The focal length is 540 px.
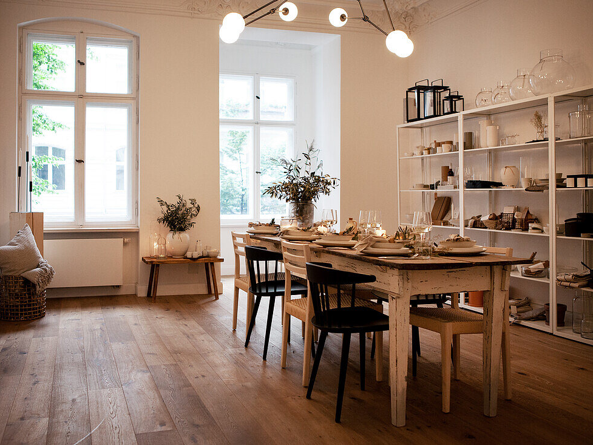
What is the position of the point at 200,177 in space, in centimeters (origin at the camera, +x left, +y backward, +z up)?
(112, -625, 52)

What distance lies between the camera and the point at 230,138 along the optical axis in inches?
317

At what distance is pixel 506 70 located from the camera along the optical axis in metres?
5.49

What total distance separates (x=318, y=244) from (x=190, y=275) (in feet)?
10.8

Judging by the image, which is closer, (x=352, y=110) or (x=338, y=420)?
(x=338, y=420)

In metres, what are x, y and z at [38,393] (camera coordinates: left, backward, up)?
(1.44, -2.98, -0.95)

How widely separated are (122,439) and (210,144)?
431 centimetres

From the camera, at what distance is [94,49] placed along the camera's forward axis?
19.9 ft

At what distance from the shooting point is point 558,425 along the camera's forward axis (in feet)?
8.54

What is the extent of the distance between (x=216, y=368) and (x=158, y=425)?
90 cm

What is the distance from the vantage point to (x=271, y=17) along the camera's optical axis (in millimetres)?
6413

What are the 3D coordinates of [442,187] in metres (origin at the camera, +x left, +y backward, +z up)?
(-1.56, -5.82, 0.38)

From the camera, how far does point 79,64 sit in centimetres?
599

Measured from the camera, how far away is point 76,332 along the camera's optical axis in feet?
14.4

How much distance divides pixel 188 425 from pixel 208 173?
4054 millimetres

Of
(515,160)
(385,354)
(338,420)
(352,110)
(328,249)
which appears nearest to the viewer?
(338,420)

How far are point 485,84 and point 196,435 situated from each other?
4.79 meters

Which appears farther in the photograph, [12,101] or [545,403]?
[12,101]

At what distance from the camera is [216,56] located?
630 cm

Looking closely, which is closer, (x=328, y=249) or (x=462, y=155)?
(x=328, y=249)

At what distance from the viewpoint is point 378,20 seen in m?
6.81

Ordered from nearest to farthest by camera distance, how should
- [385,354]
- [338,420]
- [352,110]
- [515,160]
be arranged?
[338,420]
[385,354]
[515,160]
[352,110]

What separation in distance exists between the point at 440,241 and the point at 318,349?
2.92 feet
